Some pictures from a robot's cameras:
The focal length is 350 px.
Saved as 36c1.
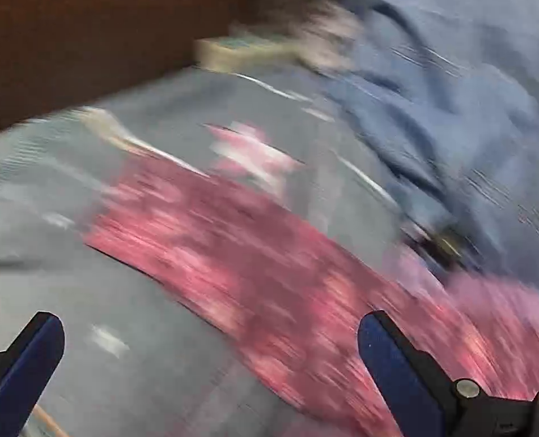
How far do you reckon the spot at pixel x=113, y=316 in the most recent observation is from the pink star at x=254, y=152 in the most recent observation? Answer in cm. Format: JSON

{"answer_cm": 19.7}

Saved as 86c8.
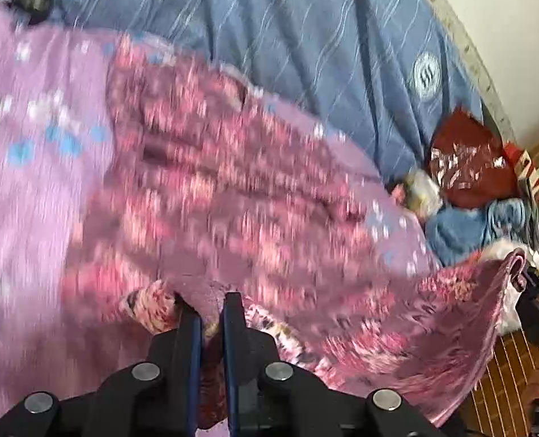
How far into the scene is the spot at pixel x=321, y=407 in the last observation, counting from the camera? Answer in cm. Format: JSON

{"answer_cm": 6.6}

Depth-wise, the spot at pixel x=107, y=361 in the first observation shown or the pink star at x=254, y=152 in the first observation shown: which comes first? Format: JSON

{"answer": "spot at pixel x=107, y=361 in the first observation shown"}

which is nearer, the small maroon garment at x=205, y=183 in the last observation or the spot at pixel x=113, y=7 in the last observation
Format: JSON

{"answer": "small maroon garment at x=205, y=183 in the last observation"}

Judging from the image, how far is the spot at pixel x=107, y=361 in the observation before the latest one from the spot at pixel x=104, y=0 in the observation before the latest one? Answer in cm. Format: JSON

{"answer_cm": 33.1}

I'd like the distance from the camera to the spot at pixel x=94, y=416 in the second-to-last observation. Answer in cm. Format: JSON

{"answer_cm": 14.8}

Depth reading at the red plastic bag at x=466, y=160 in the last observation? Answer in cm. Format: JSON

{"answer_cm": 88.2}

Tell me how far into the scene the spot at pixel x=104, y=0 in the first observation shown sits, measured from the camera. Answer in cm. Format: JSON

{"answer_cm": 27.5}

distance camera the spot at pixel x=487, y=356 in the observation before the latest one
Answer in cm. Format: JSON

{"answer_cm": 29.0}

